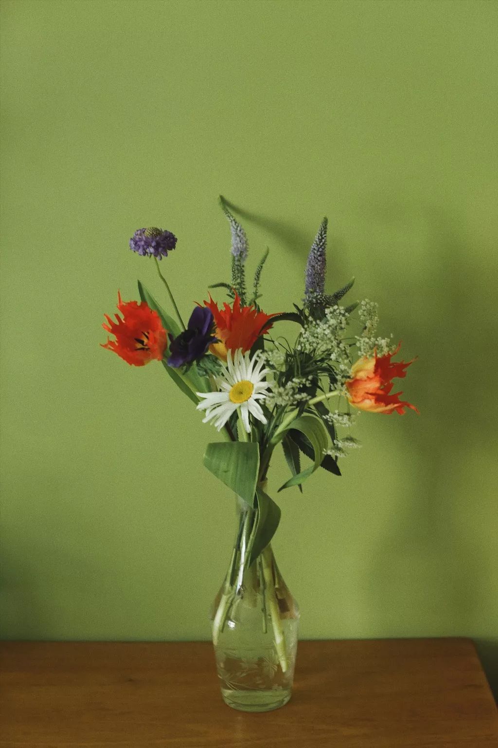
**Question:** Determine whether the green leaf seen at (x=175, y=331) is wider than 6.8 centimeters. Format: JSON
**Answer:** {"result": false}

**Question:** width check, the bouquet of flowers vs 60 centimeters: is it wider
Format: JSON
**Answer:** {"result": false}

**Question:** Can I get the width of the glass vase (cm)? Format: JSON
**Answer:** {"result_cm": 8.4}

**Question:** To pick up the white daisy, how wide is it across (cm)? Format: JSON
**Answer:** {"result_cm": 7.9}

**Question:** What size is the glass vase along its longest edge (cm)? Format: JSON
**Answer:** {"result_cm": 20.6}

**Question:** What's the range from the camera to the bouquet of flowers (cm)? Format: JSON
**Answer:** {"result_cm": 110.0}

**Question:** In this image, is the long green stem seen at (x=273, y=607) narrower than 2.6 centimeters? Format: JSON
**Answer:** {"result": true}

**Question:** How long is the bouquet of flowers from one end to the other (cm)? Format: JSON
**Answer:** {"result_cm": 49.3}

